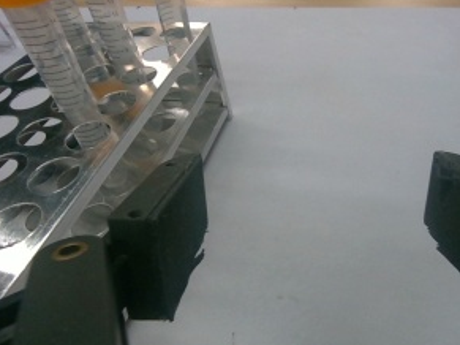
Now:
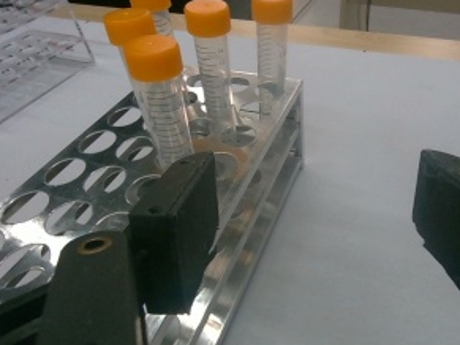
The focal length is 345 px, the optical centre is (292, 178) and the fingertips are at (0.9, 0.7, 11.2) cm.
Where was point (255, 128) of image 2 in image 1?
[157, 68]
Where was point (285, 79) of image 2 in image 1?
[190, 24]
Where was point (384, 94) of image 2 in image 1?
[313, 43]
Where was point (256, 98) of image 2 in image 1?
[162, 43]
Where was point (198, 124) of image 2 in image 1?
[97, 70]
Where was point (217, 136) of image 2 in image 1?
[117, 79]
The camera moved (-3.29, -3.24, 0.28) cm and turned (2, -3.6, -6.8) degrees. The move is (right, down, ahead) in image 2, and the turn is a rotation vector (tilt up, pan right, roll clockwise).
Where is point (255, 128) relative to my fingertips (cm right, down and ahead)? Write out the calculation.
Same point in image 1: (157, 68)
Lens distortion: small
Corrected for the turn = (157, 68) rotated by (-2, 3.6, 6.8) degrees = (195, 70)
Disparity in x = 195 − 255 = -60 px
Pixels from centre = 195 − 292 = -97 px
Depth = (focal length × move right − pixels from centre × move ahead) ÷ disparity = (345 × (-3.29) − (-97) × 0.28) ÷ (-60) = (-1135.05 − (-27.16)) ÷ (-60) = -1107.89 ÷ (-60) = 18.5 cm
Right of the camera = (x − centre x) × depth ÷ focal length = (255 − 292) × 18.5 ÷ 345 = -2.0 cm
Down from the camera = (y − centre y) × depth ÷ focal length = (128 − 178) × 18.5 ÷ 345 = -2.7 cm
From the fingertips = (right, down, depth) − fingertips = (-2.0, -2.7, 18.5) − (0.9, 0.7, 11.2) = (-2.9, -3.4, 7.3) cm
Would closing now pinch that exact spot? no
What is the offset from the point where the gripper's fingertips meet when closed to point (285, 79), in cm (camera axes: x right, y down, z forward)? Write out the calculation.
Same point in image 1: (190, 24)
Lens distortion: small
Corrected for the turn = (190, 24) rotated by (-2, 3.6, 6.8) degrees = (232, 31)
Disparity in x = 232 − 285 = -53 px
Pixels from centre = 232 − 292 = -60 px
Depth = (focal length × move right − pixels from centre × move ahead) ÷ disparity = (345 × (-3.29) − (-60) × 0.28) ÷ (-53) = (-1135.05 − (-16.8)) ÷ (-53) = -1118.25 ÷ (-53) = 21.1 cm
Right of the camera = (x − centre x) × depth ÷ focal length = (285 − 292) × 21.1 ÷ 345 = -0.4 cm
Down from the camera = (y − centre y) × depth ÷ focal length = (79 − 178) × 21.1 ÷ 345 = -6.1 cm
From the fingertips = (right, down, depth) − fingertips = (-0.4, -6.1, 21.1) − (0.9, 0.7, 11.2) = (-1.3, -6.8, 9.9) cm
Would closing now pinch that exact spot? no
